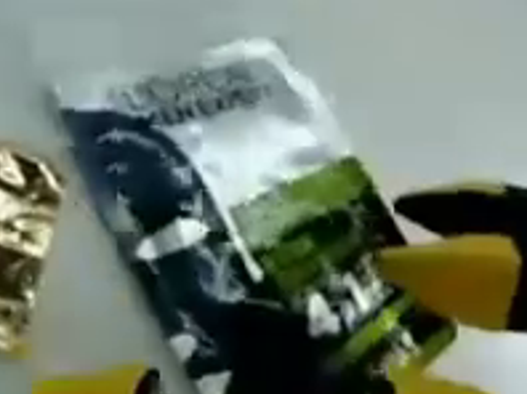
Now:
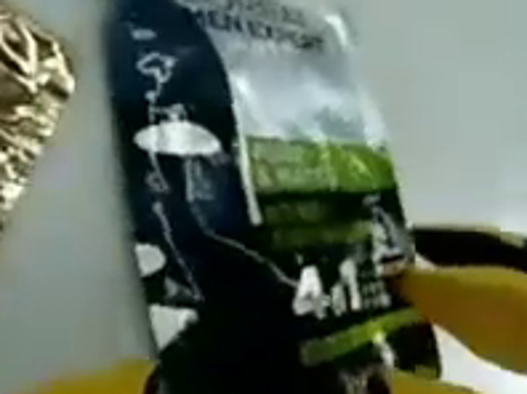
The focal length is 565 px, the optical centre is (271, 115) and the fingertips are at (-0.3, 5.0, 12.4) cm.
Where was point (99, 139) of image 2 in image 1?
[93, 232]
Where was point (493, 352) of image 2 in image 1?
[471, 318]
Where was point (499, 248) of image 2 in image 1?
[481, 204]
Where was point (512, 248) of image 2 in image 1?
[494, 200]
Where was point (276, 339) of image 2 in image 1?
[301, 362]
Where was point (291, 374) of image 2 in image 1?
[322, 384]
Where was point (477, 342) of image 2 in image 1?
[457, 311]
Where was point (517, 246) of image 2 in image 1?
[499, 195]
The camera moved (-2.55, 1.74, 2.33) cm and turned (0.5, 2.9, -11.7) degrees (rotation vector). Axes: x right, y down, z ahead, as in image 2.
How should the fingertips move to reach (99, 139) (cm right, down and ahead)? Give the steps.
Match in image 1: (93, 232)
Lens distortion: too large to triangulate
Estimated depth ≈ 13.5 cm
Right of the camera ≈ -4.3 cm
Down from the camera ≈ 0.6 cm
Offset = (right, down, depth) - fingertips = (-4.3, 0.6, 13.5) - (-0.3, 5.0, 12.4) = (-4.0, -4.4, 1.1) cm
Is that point where the fingertips would close? no
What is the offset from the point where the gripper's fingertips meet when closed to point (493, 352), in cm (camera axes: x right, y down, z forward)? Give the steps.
Match in image 1: (471, 318)
Lens distortion: too large to triangulate
Estimated depth ≈ 15.0 cm
Right of the camera ≈ 6.7 cm
Down from the camera ≈ 7.1 cm
Offset = (right, down, depth) - fingertips = (6.7, 7.1, 15.0) - (-0.3, 5.0, 12.4) = (7.0, 2.1, 2.6) cm
Is that point where the fingertips would close? no
